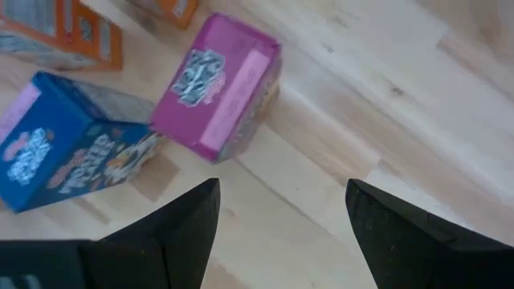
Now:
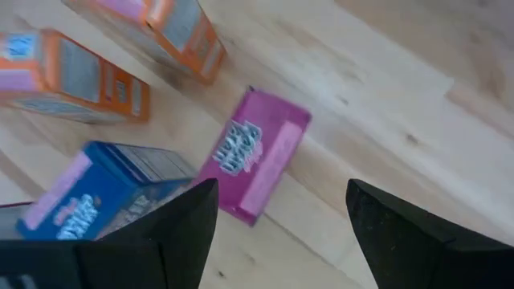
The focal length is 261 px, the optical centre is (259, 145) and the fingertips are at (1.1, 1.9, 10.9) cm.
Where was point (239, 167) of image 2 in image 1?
[199, 98]
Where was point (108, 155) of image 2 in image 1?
[61, 87]
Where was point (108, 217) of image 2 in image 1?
[64, 153]
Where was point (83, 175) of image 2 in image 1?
[32, 106]
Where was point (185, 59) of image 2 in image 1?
out of view
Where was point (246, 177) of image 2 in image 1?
[207, 110]
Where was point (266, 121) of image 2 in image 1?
[229, 49]
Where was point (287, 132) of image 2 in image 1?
[253, 61]
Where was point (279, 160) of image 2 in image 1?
[244, 92]
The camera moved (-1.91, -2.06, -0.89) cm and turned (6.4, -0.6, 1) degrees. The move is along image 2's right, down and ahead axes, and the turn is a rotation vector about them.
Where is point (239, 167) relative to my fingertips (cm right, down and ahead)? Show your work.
Match in image 1: (199, 98)
Lens distortion: small
Without the rotation = (199, 98) rotated by (-6.4, 0.6, -1) degrees = (202, 129)
Shift in y = 129 - 167 = -38 px
Pixels from centre = 129 - 145 = -16 px
Depth = (focal length · move down - pixels from centre · move ahead) / shift = (261 · (-2.06) - (-16) · (-0.89)) / (-38) = (-537.66 - 14.24) / (-38) = -551.9 / (-38) = 14.5 cm
Right of the camera = (x - centre x) · depth / focal length = (239 - 259) · 14.5 / 261 = -1.1 cm
Down from the camera = (y - centre y) · depth / focal length = (167 - 145) · 14.5 / 261 = 1.2 cm
Offset = (right, down, depth) - fingertips = (-1.1, 1.2, 14.5) - (1.1, 1.9, 10.9) = (-2.2, -0.7, 3.6) cm
Between the fingers? no
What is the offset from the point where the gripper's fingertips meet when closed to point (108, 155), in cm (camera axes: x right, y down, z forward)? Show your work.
Match in image 1: (61, 87)
Lens distortion: small
Without the rotation = (61, 87) rotated by (-6.4, 0.6, -1) degrees = (68, 121)
Shift in x = 68 - 108 = -40 px
Pixels from centre = 68 - 259 = -191 px
Depth = (focal length · move right - pixels from centre · move ahead) / shift = (261 · (-1.91) - (-191) · (-0.89)) / (-40) = (-498.51 - 169.99) / (-40) = -668.5 / (-40) = 16.7 cm
Right of the camera = (x - centre x) · depth / focal length = (108 - 259) · 16.7 / 261 = -9.7 cm
Down from the camera = (y - centre y) · depth / focal length = (155 - 145) · 16.7 / 261 = 0.6 cm
Offset = (right, down, depth) - fingertips = (-9.7, 0.6, 16.7) - (1.1, 1.9, 10.9) = (-10.8, -1.3, 5.8) cm
Between the fingers? no
